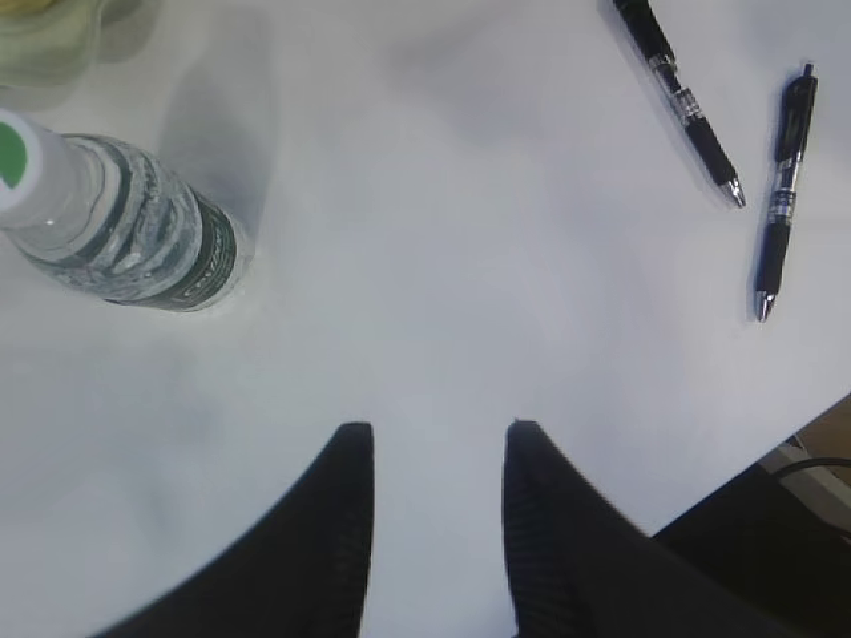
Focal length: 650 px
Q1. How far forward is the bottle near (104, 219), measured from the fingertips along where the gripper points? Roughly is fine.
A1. 12 cm.

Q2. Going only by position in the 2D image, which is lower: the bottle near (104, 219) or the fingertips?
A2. The fingertips.

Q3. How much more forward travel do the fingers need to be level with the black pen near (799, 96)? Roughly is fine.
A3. 28 cm.

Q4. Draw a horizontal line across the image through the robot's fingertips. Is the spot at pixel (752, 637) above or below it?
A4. Below.

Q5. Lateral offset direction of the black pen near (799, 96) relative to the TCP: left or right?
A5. Right.

